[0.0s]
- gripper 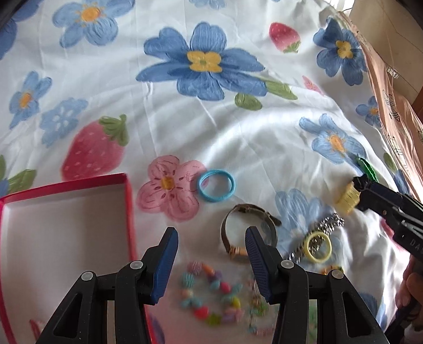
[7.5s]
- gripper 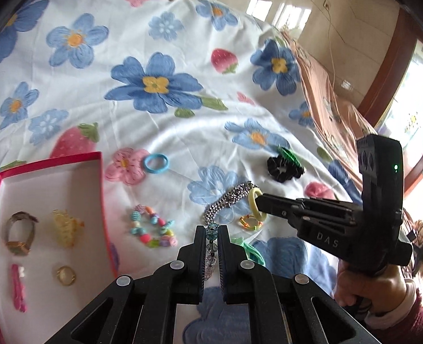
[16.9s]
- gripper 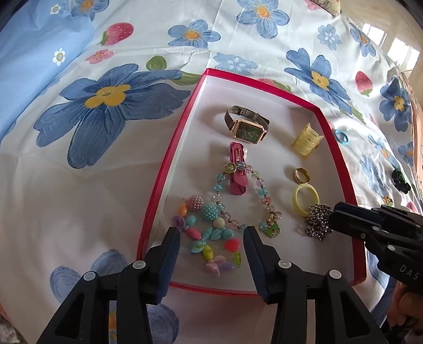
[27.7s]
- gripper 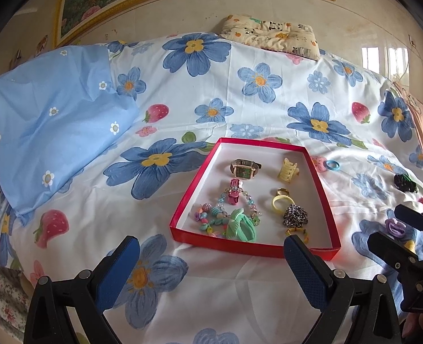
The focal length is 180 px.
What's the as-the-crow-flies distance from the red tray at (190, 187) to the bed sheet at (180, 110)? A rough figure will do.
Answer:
505 mm
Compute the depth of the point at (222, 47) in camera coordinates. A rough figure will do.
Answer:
574 mm
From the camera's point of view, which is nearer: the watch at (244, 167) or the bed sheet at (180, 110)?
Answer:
the watch
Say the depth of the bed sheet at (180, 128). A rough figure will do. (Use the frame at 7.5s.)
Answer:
351 mm
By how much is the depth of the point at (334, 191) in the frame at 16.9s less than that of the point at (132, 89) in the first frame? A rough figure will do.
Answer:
79 mm
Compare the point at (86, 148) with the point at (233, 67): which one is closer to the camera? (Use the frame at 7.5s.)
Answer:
the point at (86, 148)
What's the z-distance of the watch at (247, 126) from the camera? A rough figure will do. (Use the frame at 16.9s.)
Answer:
192 mm
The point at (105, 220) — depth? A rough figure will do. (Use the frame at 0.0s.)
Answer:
140 mm
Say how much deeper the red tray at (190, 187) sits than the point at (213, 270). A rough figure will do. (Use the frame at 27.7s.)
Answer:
92 mm
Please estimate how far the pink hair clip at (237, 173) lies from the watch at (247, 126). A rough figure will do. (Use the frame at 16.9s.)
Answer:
64 mm
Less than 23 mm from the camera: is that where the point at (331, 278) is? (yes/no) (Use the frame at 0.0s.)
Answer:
no
